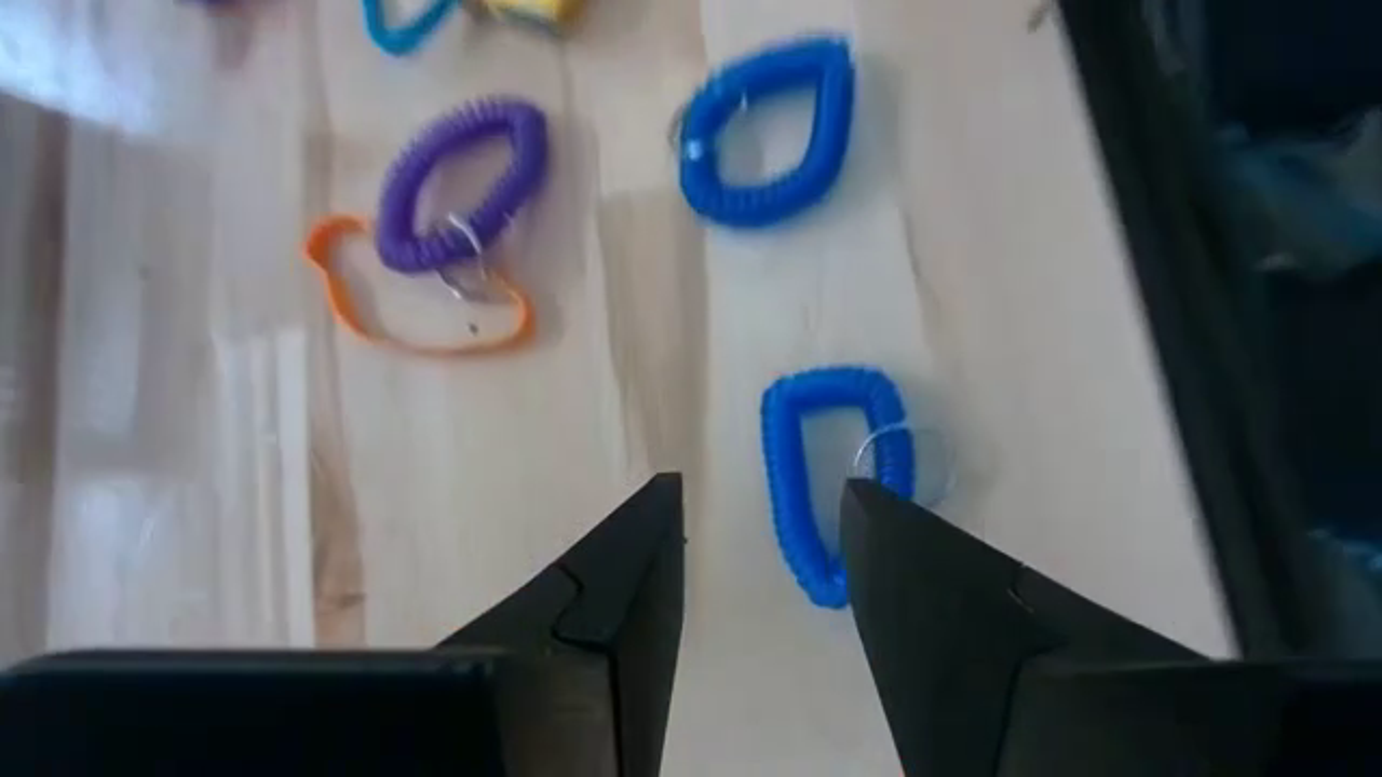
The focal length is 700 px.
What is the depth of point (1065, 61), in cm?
18.1
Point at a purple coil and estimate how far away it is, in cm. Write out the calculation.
Position in the image: (506, 117)
Endpoints: (384, 260), (536, 107)
Apparent span = √((536 − 384)² + (260 − 107)²) = 216 px
True span ≈ 6.0 cm
Distance = focal length × true span / apparent span = 700 × 6.0 / 216 = 19.4 cm
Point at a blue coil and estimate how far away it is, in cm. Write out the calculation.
Position in the image: (804, 63)
Endpoints: (681, 131), (849, 131)
Apparent span = 849 − 681 = 168 px
True span ≈ 4.4 cm
Distance = focal length × true span / apparent span = 700 × 4.4 / 168 = 18.3 cm
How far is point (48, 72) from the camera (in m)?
0.241
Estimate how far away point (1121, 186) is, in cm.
17.3
